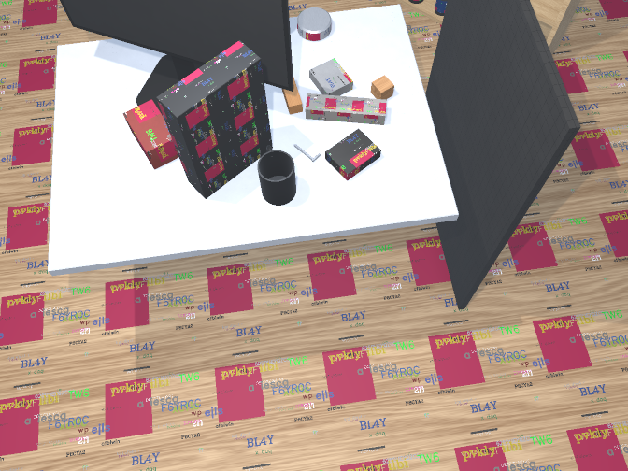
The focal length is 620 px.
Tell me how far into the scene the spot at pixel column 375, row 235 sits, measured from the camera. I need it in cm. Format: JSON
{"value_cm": 204}
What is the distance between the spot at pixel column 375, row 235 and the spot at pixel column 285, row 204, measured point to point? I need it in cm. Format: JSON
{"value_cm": 75}
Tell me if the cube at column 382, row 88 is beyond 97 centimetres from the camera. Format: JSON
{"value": true}
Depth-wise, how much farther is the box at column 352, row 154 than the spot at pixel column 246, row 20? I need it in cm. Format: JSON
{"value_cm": 18}
